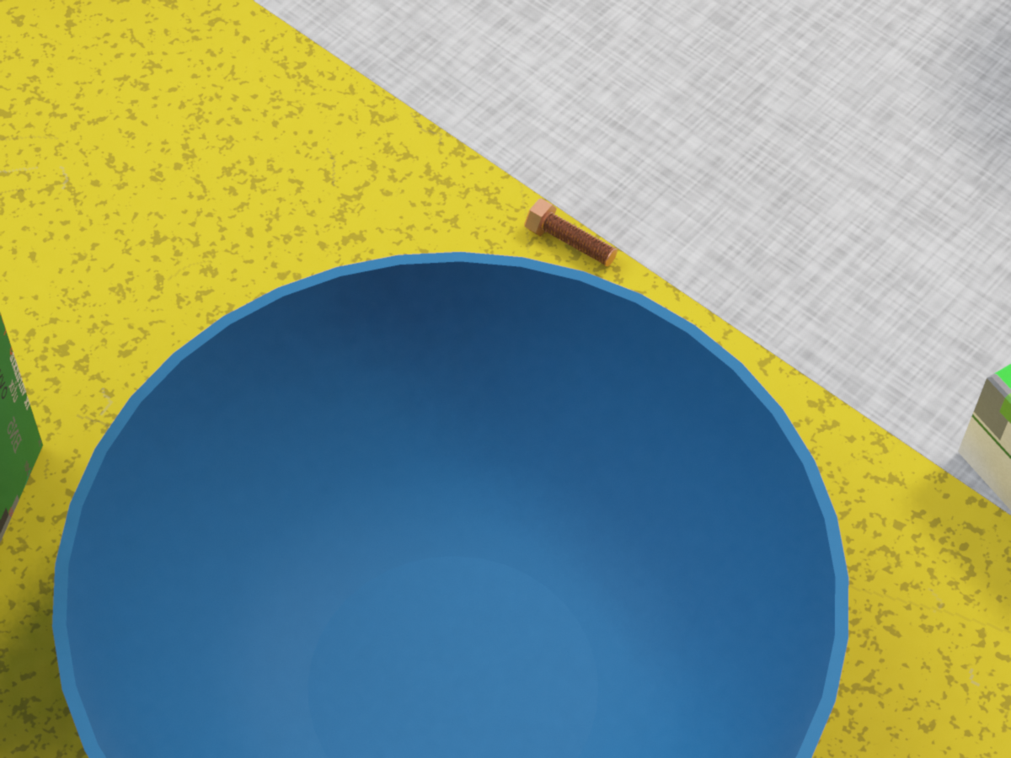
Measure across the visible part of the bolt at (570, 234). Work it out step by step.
Physical size ≈ 2.8 cm
Opposite edges: (529, 210), (613, 260)
Apparent size = √((613 - 529)² + (260 - 210)²) = 98 px
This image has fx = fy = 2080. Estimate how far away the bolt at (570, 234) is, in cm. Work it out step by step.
Distance from the camera = focal length × physical size / apparent size = 2080 × 2.8 / 98 = 59.4 cm
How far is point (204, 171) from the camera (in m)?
0.607
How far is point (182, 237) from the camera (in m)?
0.594
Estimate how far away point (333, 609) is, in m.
0.526
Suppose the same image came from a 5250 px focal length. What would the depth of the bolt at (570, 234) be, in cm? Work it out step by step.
Distance from the camera = focal length × physical size / apparent size = 5250 × 2.8 / 98 = 150.0 cm
